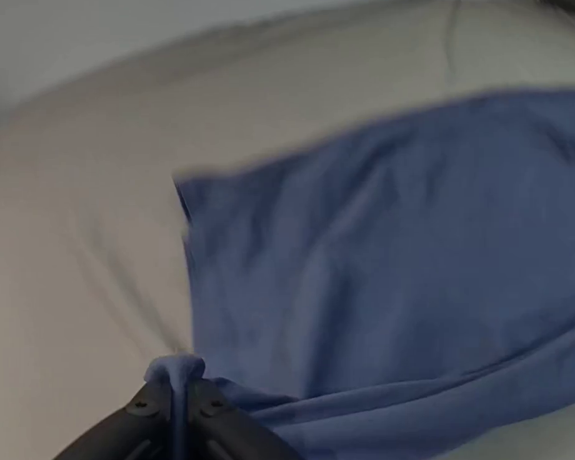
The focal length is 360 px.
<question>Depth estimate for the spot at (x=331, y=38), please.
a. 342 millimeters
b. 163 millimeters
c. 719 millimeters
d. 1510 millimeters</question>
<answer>c</answer>
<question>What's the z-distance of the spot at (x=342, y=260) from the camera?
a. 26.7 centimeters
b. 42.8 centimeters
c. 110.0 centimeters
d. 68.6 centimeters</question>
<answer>a</answer>
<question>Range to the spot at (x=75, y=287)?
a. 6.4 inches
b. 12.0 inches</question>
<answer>b</answer>
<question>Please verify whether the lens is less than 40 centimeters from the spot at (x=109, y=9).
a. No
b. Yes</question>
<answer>a</answer>
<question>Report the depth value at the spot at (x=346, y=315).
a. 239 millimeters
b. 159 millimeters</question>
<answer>a</answer>
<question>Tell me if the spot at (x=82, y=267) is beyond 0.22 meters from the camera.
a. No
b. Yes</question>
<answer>b</answer>
